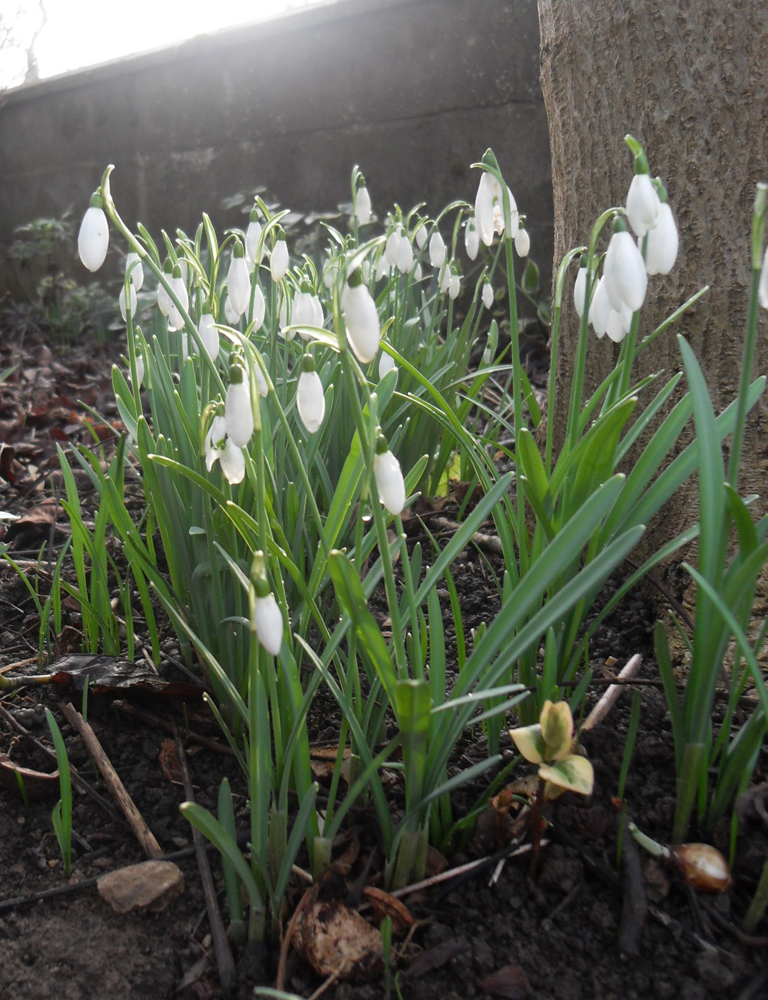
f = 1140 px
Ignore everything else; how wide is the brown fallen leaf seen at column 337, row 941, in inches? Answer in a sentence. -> The breadth of the brown fallen leaf seen at column 337, row 941 is about 1.1 in.
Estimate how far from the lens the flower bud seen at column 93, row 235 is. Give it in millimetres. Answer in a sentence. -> The estimated depth of the flower bud seen at column 93, row 235 from the camera is 386 mm.
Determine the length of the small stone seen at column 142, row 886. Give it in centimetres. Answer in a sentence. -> Based on the photo, the length of the small stone seen at column 142, row 886 is estimated at 2.8 cm.
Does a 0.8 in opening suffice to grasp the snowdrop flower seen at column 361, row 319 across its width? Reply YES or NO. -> YES
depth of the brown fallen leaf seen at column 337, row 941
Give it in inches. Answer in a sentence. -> The estimated depth of the brown fallen leaf seen at column 337, row 941 from the camera is 13.3 in.
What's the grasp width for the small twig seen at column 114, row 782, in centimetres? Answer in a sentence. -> To grasp the small twig seen at column 114, row 782, the gripper must open about 0.4 cm.
